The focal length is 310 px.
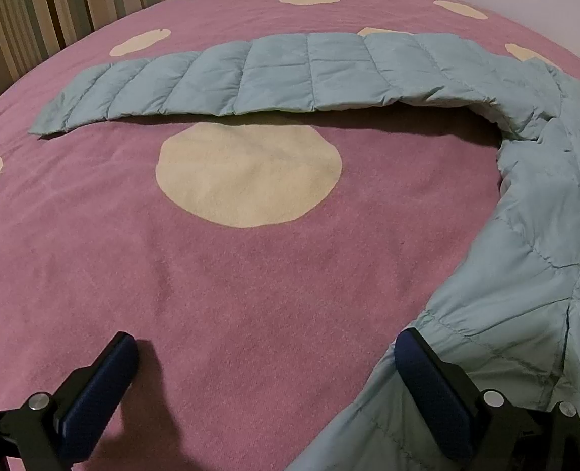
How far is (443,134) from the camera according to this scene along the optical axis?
0.177 m

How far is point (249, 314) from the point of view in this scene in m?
0.112

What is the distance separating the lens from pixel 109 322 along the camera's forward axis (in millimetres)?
109

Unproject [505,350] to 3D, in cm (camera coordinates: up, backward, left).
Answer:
(-4.0, -8.6, -7.8)

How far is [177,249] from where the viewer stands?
13.0 centimetres

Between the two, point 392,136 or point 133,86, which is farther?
point 133,86

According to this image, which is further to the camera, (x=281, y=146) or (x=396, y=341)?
(x=281, y=146)

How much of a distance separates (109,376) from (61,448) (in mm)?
32

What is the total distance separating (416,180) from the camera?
15.3 centimetres

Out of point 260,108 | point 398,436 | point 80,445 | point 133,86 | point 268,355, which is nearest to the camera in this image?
point 80,445

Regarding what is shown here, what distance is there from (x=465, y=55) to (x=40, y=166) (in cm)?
37.0

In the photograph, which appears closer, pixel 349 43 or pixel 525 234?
pixel 525 234

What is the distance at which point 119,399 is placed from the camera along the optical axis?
0.271ft

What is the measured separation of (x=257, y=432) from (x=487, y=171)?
179 millimetres

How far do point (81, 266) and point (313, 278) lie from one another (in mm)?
109

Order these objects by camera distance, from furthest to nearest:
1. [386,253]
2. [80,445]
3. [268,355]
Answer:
[386,253], [268,355], [80,445]

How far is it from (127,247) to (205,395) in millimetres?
78

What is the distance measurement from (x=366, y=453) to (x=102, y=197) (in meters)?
0.176

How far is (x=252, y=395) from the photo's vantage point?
3.67 inches

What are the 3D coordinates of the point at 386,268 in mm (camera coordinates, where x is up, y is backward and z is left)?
(-13, -122, -39)

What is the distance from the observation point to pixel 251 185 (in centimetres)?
15.1

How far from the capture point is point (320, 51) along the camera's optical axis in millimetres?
230

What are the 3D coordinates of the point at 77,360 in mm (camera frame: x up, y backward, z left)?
(-50, -97, 85)
